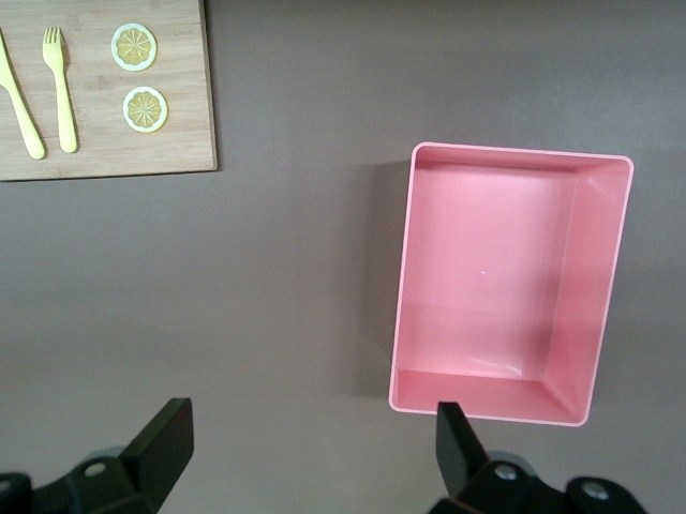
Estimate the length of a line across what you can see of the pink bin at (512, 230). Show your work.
Real span ~ 25.1 cm
Edge pixels: (401, 273), (609, 293)
Span in pixels = sqrt((609 - 401)**2 + (293 - 273)**2) = 209 px
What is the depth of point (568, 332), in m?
0.547
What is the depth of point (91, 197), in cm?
58.9
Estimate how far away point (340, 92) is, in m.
0.548
